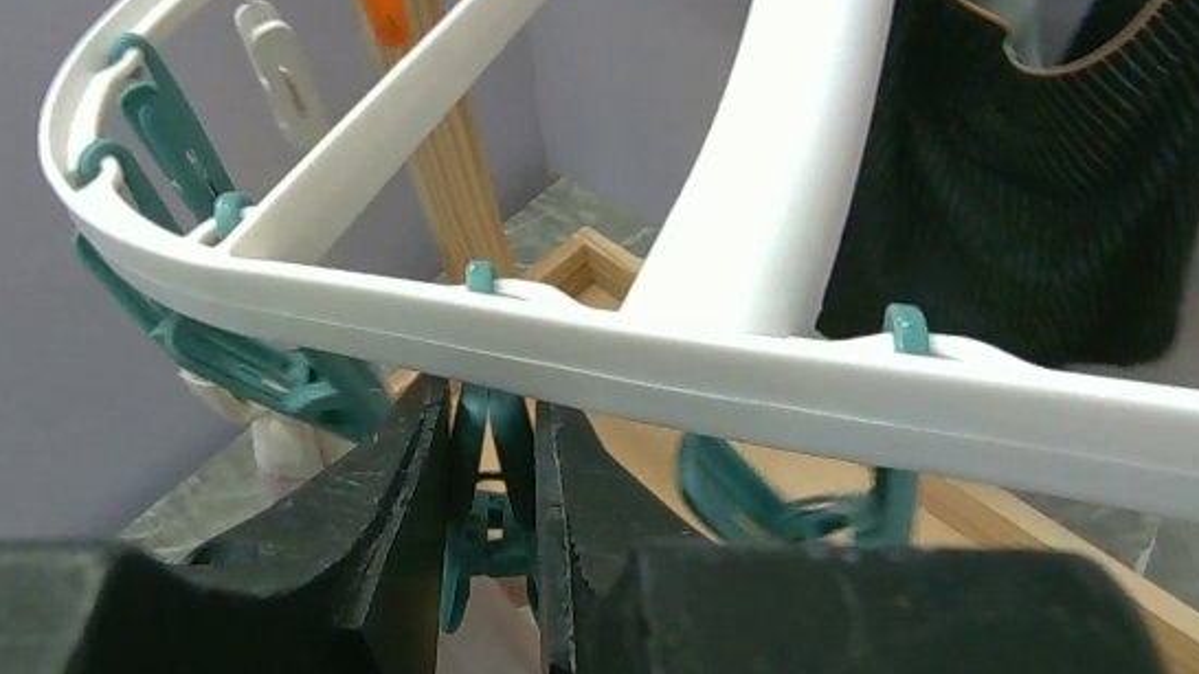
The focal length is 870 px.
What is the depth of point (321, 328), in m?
0.13
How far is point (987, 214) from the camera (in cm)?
41.4
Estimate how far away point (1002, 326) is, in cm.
45.5
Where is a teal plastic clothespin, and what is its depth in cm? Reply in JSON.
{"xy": [159, 110], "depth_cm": 21.3}
